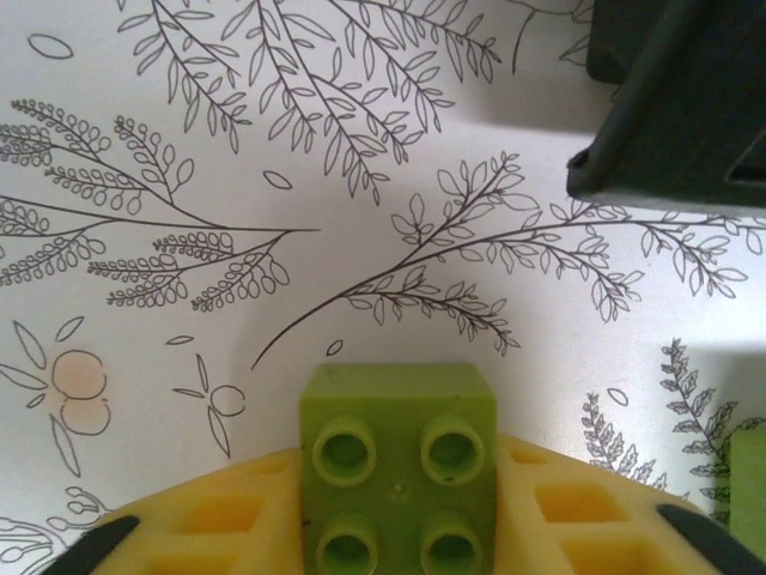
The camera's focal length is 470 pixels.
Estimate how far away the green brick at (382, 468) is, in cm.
7.7
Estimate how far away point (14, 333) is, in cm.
9.0
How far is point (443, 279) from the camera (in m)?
0.09
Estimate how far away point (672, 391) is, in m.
0.09
